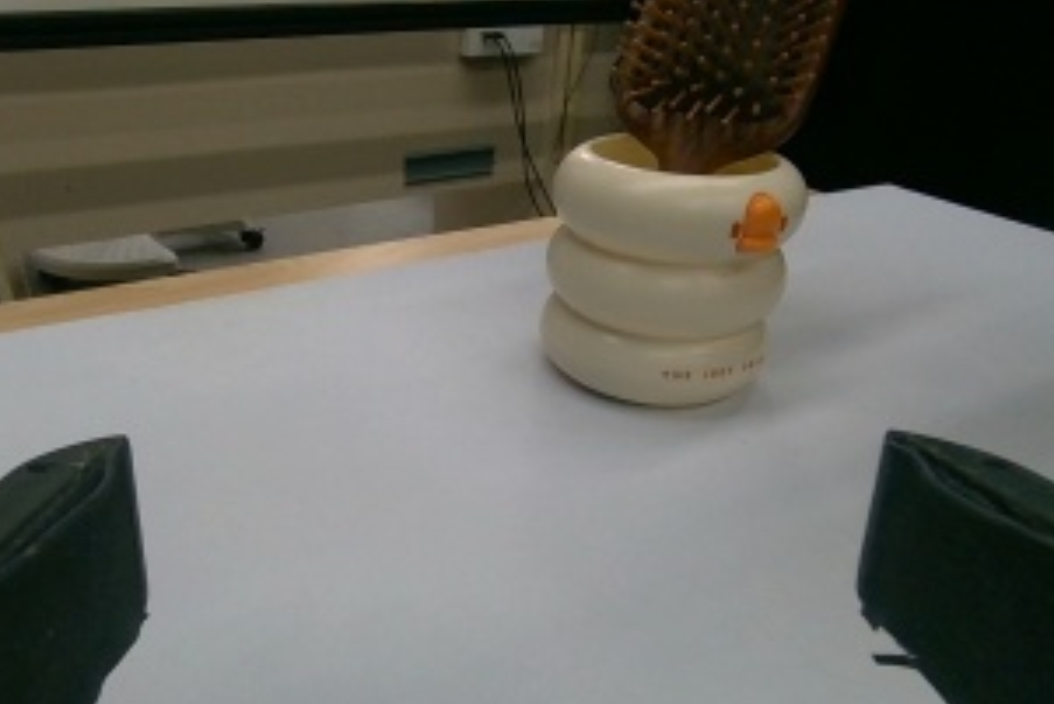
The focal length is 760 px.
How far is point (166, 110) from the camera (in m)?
1.303
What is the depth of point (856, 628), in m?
0.228
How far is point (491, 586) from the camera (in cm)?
24.2
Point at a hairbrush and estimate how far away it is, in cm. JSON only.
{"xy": [723, 57], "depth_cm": 30.4}
